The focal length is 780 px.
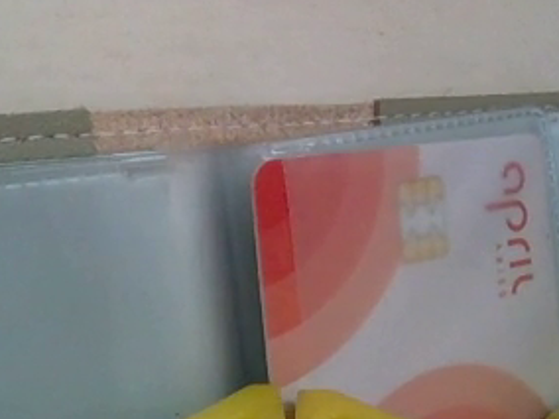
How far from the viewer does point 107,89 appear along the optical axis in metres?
0.096

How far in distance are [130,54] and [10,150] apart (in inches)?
0.76

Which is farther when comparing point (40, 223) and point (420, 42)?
point (420, 42)

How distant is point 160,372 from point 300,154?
32mm

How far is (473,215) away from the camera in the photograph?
110 mm

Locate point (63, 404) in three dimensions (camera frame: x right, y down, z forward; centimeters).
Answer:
(-2.5, 2.2, 9.0)

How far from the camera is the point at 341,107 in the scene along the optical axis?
0.370 ft

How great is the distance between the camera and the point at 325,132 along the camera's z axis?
0.365 ft

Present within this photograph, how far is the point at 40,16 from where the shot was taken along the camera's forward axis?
9.2cm

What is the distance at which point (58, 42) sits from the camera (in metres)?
0.093

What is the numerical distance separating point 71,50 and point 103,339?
0.115ft

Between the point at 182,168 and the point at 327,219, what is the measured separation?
0.020 metres

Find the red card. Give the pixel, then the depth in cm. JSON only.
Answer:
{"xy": [439, 266], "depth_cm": 10.6}

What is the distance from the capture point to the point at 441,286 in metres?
0.106

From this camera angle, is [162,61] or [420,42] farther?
[420,42]

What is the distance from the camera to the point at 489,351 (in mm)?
111

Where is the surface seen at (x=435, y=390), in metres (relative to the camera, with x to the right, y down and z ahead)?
(0.021, 0.024, 0.106)
